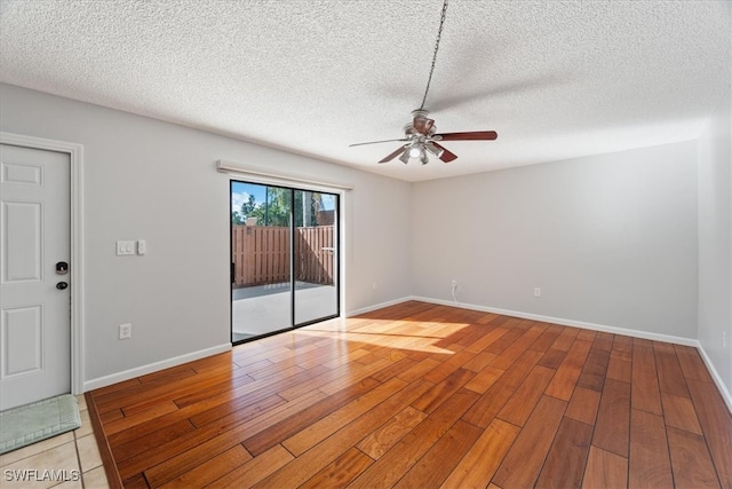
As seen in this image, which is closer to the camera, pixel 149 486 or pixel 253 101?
pixel 149 486

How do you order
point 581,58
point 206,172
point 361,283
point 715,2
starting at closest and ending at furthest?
1. point 715,2
2. point 581,58
3. point 206,172
4. point 361,283

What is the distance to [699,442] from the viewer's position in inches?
73.7

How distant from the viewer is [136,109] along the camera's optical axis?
265 cm

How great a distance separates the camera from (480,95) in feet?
7.97

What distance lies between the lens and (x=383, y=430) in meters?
2.01

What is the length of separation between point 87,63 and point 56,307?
6.04 ft

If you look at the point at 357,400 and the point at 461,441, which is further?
the point at 357,400

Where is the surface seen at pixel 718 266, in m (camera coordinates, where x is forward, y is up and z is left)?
(2.61, -0.18, -2.98)

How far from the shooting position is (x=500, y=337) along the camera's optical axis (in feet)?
12.4

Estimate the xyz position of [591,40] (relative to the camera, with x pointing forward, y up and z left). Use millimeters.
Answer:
(1747, 1152, -1278)

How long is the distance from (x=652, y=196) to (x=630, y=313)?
4.72 ft

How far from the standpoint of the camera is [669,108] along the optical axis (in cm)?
265

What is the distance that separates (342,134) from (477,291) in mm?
3408

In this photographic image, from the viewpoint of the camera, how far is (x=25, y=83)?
219 centimetres

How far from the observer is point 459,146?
3656mm

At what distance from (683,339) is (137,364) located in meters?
5.71

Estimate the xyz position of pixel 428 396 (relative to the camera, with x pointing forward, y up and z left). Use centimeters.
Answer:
(242, -119, -49)

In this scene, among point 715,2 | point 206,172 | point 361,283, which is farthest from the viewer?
point 361,283

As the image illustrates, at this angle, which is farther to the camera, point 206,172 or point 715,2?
point 206,172

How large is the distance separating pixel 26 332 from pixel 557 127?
4.90 m

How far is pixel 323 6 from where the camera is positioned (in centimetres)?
150

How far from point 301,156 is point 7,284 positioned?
9.61 feet
